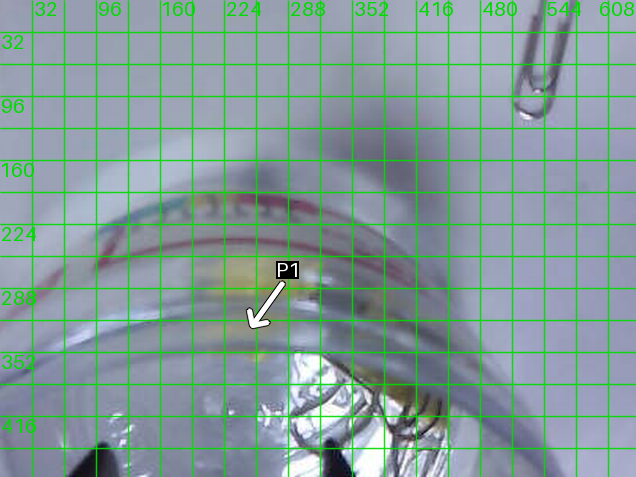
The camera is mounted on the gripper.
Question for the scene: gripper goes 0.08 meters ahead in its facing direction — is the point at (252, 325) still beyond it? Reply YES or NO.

NO

